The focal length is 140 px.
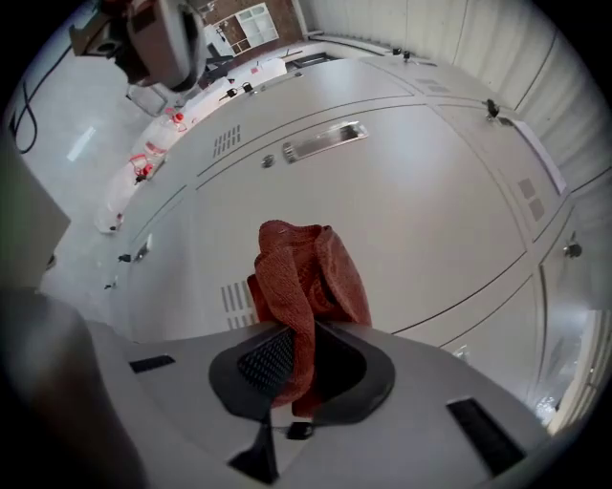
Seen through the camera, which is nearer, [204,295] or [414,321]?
[414,321]

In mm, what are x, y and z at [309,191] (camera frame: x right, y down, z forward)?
(2, -56, 148)

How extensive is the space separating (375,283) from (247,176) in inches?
7.78

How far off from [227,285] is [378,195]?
18.9cm

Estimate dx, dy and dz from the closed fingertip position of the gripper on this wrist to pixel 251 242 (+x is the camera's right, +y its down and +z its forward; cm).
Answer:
(-5.5, -5.5, 4.6)

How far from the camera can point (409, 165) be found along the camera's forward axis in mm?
126

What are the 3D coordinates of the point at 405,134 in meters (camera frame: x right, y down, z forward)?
(0.125, -0.139, 0.134)

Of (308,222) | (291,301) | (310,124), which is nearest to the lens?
(291,301)

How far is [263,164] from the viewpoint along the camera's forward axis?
0.570 feet

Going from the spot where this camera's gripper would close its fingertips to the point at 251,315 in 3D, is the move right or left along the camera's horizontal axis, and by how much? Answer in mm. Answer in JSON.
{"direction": "left", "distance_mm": 51}

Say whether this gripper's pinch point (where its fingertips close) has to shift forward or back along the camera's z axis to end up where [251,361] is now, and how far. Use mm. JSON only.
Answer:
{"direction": "back", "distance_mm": 54}

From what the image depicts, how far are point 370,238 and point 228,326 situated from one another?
0.179 meters

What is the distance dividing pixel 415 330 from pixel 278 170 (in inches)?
8.69

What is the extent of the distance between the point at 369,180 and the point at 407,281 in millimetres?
104

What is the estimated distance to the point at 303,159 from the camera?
159mm

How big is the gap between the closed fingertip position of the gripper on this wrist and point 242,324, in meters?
0.077

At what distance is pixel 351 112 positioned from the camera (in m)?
0.161

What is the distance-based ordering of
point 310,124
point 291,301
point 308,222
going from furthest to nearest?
point 310,124 > point 308,222 > point 291,301

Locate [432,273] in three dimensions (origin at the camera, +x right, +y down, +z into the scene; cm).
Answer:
(11.1, 2.6, 10.2)

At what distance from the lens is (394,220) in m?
0.120

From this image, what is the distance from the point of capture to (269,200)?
0.519 feet

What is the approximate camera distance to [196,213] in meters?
0.191

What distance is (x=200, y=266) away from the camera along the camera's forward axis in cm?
16.7

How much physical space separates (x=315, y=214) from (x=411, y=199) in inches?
3.84

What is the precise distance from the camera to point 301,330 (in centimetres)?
8.8

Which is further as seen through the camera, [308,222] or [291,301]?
[308,222]
